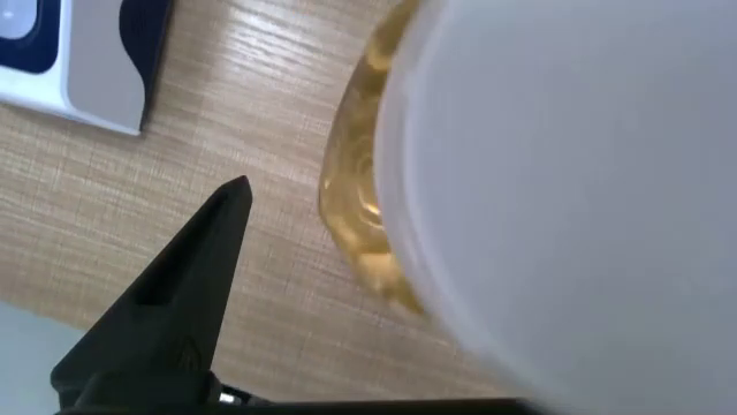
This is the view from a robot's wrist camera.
> Depth estimate for the point at (x=75, y=65), please. Write numbers in words.
Six inches.
> Can you tell how far the point at (x=310, y=323) is from the camera? Write numbers in words.
Eight inches.
> In three-dimensional space, how far apart are the point at (x=260, y=232) and the point at (x=288, y=21)? Write numbers in words.
Five inches.
